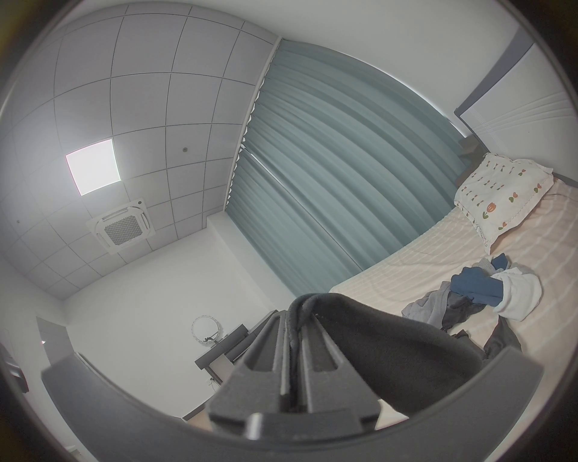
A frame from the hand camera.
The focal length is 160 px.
Q1. Tell me if the point at (402,257) is farther away than the point at (332,156).
A1. nope

Q2. With the point at (308,181) as zero, what's the depth of the point at (158,229), in metres? No need to be exact. Just the number.
A2. 0.5

Q3. Is the distance from the camera to the point at (404,152) smaller than the distance from the camera to the point at (198,314)?
A3. yep

Q4. How far is the point at (404,152) to the point at (332,156), in metres? No need to be exact. Just the number.
A4. 0.7

Q5. So how far away from us is the point at (257,248) in this picture, in metres? No need to be exact. Just the number.
A5. 3.2

Q6. Estimate, in the real 3D scene, the distance from the point at (158,229) to the point at (198,314). Report lengths in metres. No need to be exact. Just the number.
A6. 1.7

